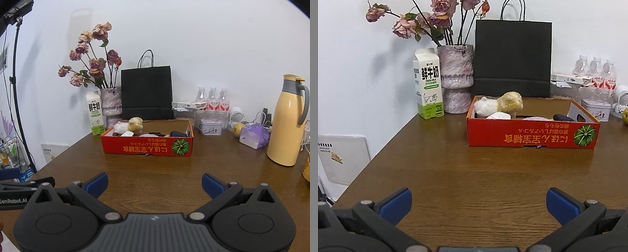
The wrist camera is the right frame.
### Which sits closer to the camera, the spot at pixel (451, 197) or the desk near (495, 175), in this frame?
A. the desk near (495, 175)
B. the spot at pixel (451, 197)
B

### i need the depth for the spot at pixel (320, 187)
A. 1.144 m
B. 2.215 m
A

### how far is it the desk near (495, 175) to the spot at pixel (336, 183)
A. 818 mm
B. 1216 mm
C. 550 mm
B

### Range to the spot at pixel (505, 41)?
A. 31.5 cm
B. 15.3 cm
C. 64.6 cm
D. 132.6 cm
C

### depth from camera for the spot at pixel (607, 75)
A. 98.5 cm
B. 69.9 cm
B

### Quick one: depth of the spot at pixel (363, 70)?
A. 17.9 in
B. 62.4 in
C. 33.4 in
C

